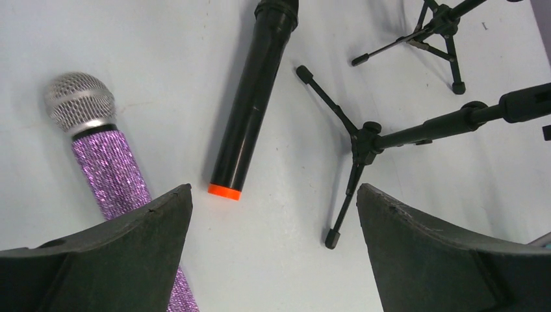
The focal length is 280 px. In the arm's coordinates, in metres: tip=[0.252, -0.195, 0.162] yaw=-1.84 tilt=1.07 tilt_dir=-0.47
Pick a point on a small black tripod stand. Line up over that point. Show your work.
Small black tripod stand: pixel (525, 105)
Where the gripper would land: (230, 197)
Offset right in the picture ≈ 0.152 m
Offset up in the picture ≈ 0.052 m
Picture right, in the arm's axes = (cos(yaw), sin(yaw)) = (cos(-1.84), sin(-1.84)) = (-0.266, -0.964)
Picture up, in the arm's axes = (-sin(yaw), cos(yaw)) = (0.964, -0.266)
Move = offset right × picture right + offset up × picture up = 0.152 × (-0.266, -0.964) + 0.052 × (0.964, -0.266) = (0.010, -0.160) m
Goal = tip + move = (0.252, -0.195) + (0.010, -0.160) = (0.262, -0.355) m
Length of the move = √(0.010² + (-0.160)²) = 0.160 m
Lined up already (within 0.02 m)? 0.160 ≥ 0.02, so no
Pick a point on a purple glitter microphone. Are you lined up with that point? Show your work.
Purple glitter microphone: pixel (79, 97)
Where the gripper would land: (230, 197)
Offset right in the picture ≈ -0.127 m
Offset up in the picture ≈ 0.078 m
Picture right, in the arm's axes = (cos(yaw), sin(yaw)) = (cos(-1.84), sin(-1.84)) = (-0.266, -0.964)
Picture up, in the arm's axes = (-sin(yaw), cos(yaw)) = (0.964, -0.266)
Move = offset right × picture right + offset up × picture up = -0.127 × (-0.266, -0.964) + 0.078 × (0.964, -0.266) = (0.109, 0.102) m
Goal = tip + move = (0.252, -0.195) + (0.109, 0.102) = (0.361, -0.093) m
Length of the move = √(0.109² + 0.102²) = 0.149 m
Lined up (within 0.02 m)? 0.149 ≥ 0.02, so no
